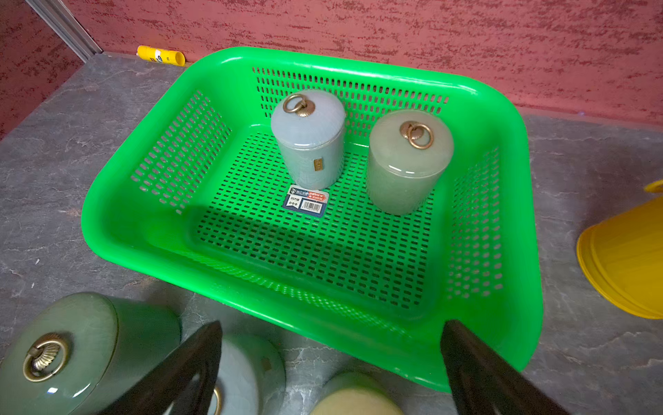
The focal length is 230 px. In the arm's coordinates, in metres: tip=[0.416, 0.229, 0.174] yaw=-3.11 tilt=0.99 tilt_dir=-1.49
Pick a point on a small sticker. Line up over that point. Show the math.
Small sticker: at (305, 201)
Spot straight below the gripper: (336, 340)
Offset right in the picture ≈ -0.043 m
Offset up in the picture ≈ 0.149 m
Picture right, in the arm's axes = (cos(yaw), sin(yaw)) = (cos(-3.11), sin(-3.11)) = (-1.000, -0.032)
Picture up, in the arm's axes = (-sin(yaw), cos(yaw)) = (0.032, -1.000)
Move = offset right × picture right + offset up × picture up = -0.043 × (-1.000, -0.032) + 0.149 × (0.032, -1.000) = (0.048, -0.148) m
Goal = tip + move = (0.416, 0.229) + (0.048, -0.148) = (0.464, 0.081) m
Length of the move = √(0.048² + (-0.148)²) = 0.156 m
Lined up to begin with (within 0.02 m)? 0.156 ≥ 0.02, so no
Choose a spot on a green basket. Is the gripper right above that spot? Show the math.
Green basket: at (362, 278)
Spot straight below the gripper: (336, 340)
Offset right in the picture ≈ 0.025 m
Offset up in the picture ≈ 0.058 m
Picture right, in the arm's axes = (cos(yaw), sin(yaw)) = (cos(-3.11), sin(-3.11)) = (-1.000, -0.032)
Picture up, in the arm's axes = (-sin(yaw), cos(yaw)) = (0.032, -1.000)
Move = offset right × picture right + offset up × picture up = 0.025 × (-1.000, -0.032) + 0.058 × (0.032, -1.000) = (-0.023, -0.059) m
Goal = tip + move = (0.416, 0.229) + (-0.023, -0.059) = (0.393, 0.170) m
Length of the move = √((-0.023)² + (-0.059)²) = 0.063 m
Lined up (within 0.02 m)? 0.063 ≥ 0.02, so no
